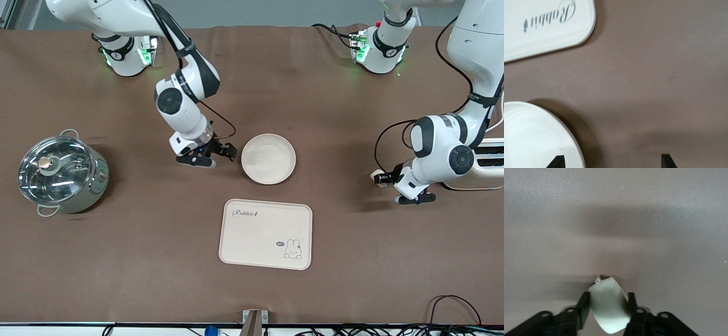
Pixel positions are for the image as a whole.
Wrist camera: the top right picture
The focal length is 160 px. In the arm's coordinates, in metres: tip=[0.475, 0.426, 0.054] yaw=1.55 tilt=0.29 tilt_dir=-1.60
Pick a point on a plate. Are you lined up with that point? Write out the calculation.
Plate: pixel (526, 148)
Going straight down, the gripper lands at: (625, 141)
Gap right in the picture ≈ -0.149 m
Gap up in the picture ≈ -0.021 m
Picture right, in the arm's axes = (cos(yaw), sin(yaw)) = (cos(1.55), sin(1.55)) = (0.021, 1.000)
Picture up, in the arm's axes = (-sin(yaw), cos(yaw)) = (-1.000, 0.021)
Move = gap right × picture right + gap up × picture up = -0.149 × (0.021, 1.000) + (-0.021) × (-1.000, 0.021) = (0.018, -0.149) m
New position = tip + move = (0.475, 0.426) + (0.018, -0.149) = (0.493, 0.277) m
Length of the move = √(0.018² + (-0.149)²) = 0.150 m
Lined up (within 0.02 m)? 0.150 ≥ 0.02, so no
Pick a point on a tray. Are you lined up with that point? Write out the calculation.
Tray: pixel (534, 26)
Going straight down, the gripper lands at: (625, 141)
Gap right in the picture ≈ -0.118 m
Gap up in the picture ≈ 0.149 m
Picture right, in the arm's axes = (cos(yaw), sin(yaw)) = (cos(1.55), sin(1.55)) = (0.021, 1.000)
Picture up, in the arm's axes = (-sin(yaw), cos(yaw)) = (-1.000, 0.021)
Move = gap right × picture right + gap up × picture up = -0.118 × (0.021, 1.000) + 0.149 × (-1.000, 0.021) = (-0.151, -0.115) m
New position = tip + move = (0.475, 0.426) + (-0.151, -0.115) = (0.324, 0.311) m
Length of the move = √((-0.151)² + (-0.115)²) = 0.190 m
Lined up (within 0.02 m)? 0.190 ≥ 0.02, so no
